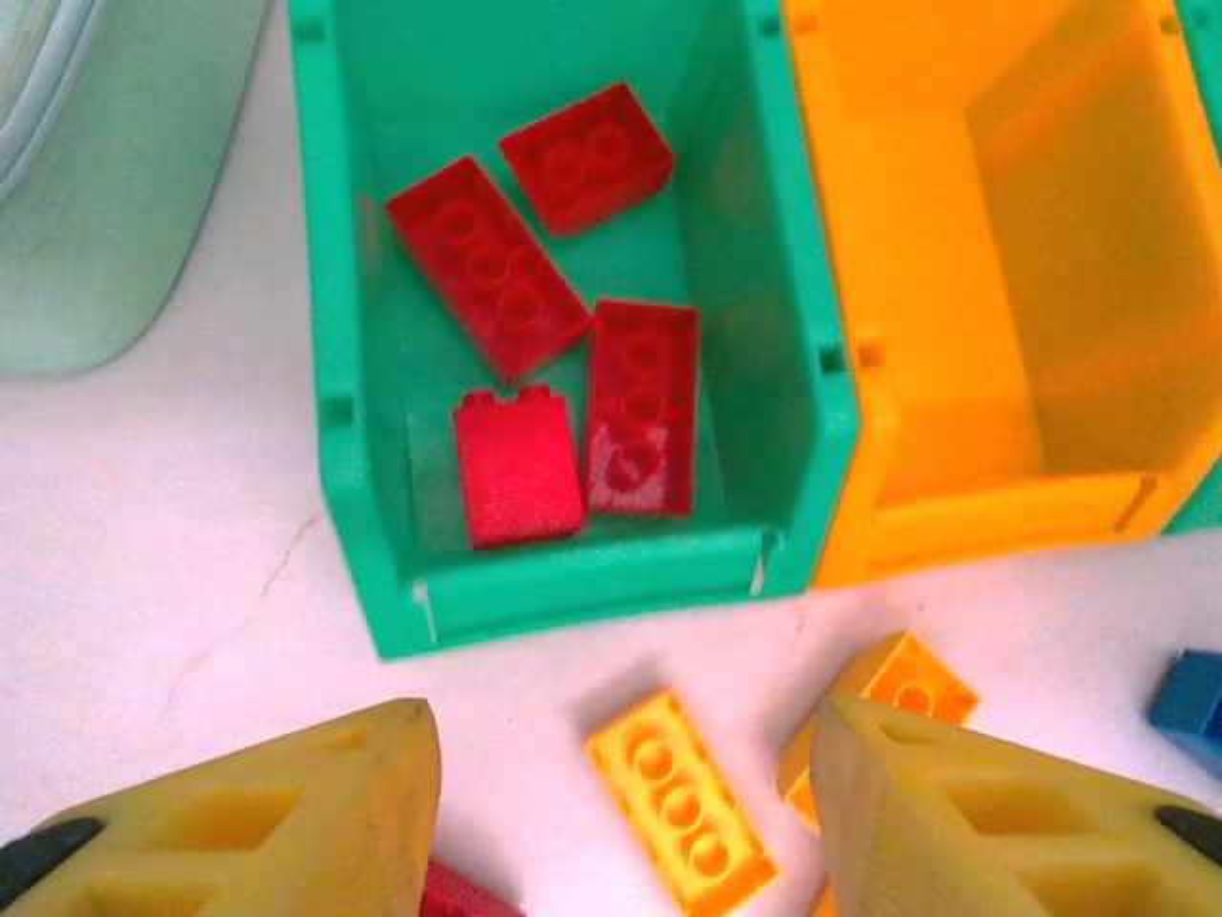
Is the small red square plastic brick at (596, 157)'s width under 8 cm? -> Yes.
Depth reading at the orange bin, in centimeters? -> About 26.5 cm.
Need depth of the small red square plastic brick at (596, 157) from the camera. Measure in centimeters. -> About 23.3 cm.
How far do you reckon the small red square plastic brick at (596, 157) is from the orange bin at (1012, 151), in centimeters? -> About 15.2 cm.
